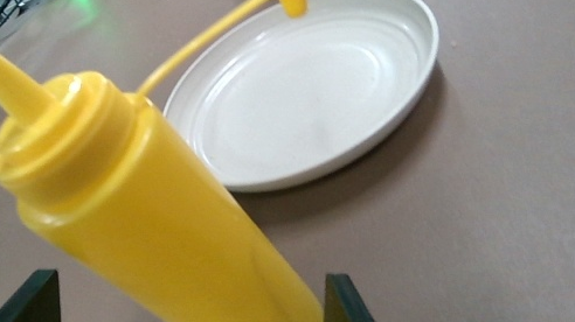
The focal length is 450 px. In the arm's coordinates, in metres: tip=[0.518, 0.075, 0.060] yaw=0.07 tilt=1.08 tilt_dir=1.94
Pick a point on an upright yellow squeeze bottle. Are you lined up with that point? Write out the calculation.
Upright yellow squeeze bottle: pixel (153, 223)
Where the gripper would land if it went straight down: (196, 282)
Offset right in the image ≈ 0.021 m, ignoring height (the point only appears left of the landing spot because of the viewpoint)
Offset up in the image ≈ -0.018 m, ignoring height (the point only appears above the landing spot because of the viewpoint)
Image right, in the arm's axes = (cos(yaw), sin(yaw)) = (cos(0.07), sin(0.07)) = (0.998, 0.070)
Image up, in the arm's axes = (-sin(yaw), cos(yaw)) = (-0.070, 0.998)
Move = offset right · image right + offset up · image up = 0.021 · (0.998, 0.070) + (-0.018) · (-0.070, 0.998) = (0.022, -0.016) m
Goal = tip + move = (0.518, 0.075) + (0.022, -0.016) = (0.540, 0.059) m
Length of the move = √(0.022² + (-0.016)²) = 0.027 m
Lined up (within 0.02 m)? 0.027 ≥ 0.02, so no
